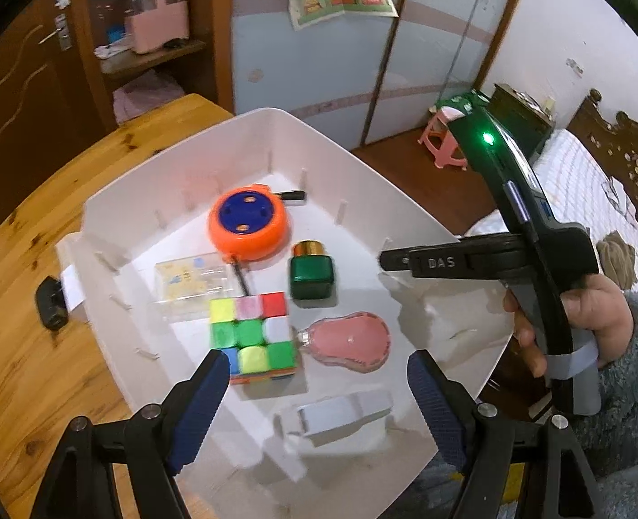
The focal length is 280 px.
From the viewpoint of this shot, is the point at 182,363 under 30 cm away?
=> Yes
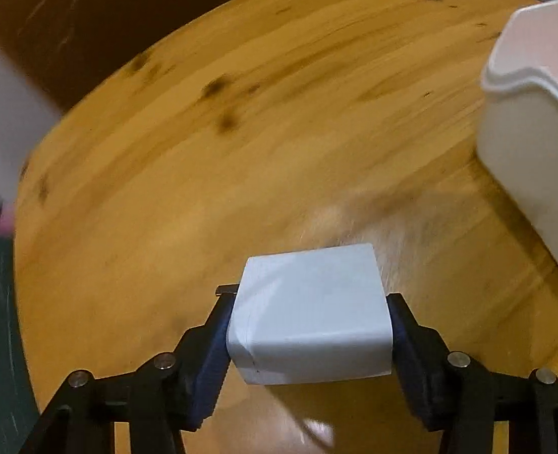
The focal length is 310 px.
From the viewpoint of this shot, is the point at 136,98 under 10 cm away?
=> No
